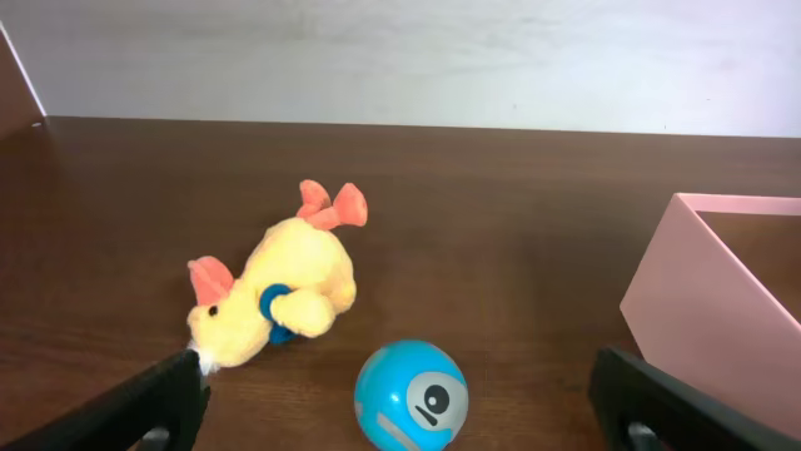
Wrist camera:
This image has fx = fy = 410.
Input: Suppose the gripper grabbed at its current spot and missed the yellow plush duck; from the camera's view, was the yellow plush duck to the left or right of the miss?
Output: left
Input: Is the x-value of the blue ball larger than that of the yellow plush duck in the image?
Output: yes
